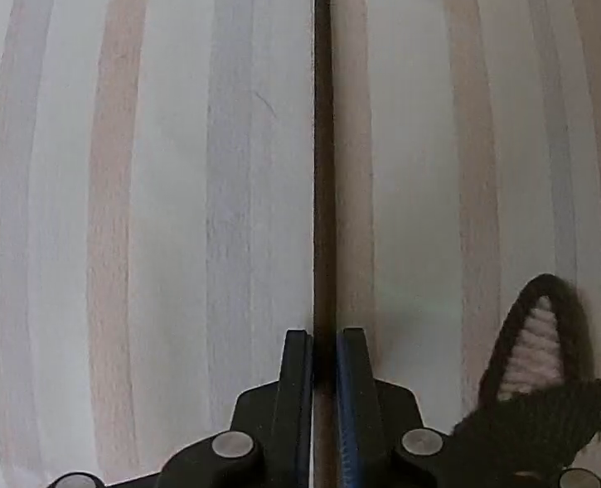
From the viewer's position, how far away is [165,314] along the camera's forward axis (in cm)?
11.8

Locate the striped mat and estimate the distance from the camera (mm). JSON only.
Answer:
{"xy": [26, 147], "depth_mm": 121}

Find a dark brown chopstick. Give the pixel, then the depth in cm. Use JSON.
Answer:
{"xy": [322, 180], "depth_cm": 12.0}

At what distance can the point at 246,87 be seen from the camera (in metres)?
0.120

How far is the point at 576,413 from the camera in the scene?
0.118 m

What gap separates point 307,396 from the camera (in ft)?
0.314

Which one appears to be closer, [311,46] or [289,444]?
[289,444]

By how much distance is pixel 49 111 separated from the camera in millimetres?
121

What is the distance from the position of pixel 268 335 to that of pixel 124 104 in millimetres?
68

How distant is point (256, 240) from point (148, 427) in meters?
0.054

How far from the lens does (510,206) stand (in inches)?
4.66

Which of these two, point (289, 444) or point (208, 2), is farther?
point (208, 2)

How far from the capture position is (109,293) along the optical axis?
11.8 centimetres

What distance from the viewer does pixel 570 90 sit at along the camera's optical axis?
11.8cm

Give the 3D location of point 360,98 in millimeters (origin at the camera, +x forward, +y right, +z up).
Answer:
(120, 14, 36)

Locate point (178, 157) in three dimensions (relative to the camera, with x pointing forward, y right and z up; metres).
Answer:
(0.119, -0.030, 0.020)

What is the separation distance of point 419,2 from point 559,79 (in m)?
0.043

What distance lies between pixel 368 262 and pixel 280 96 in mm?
45
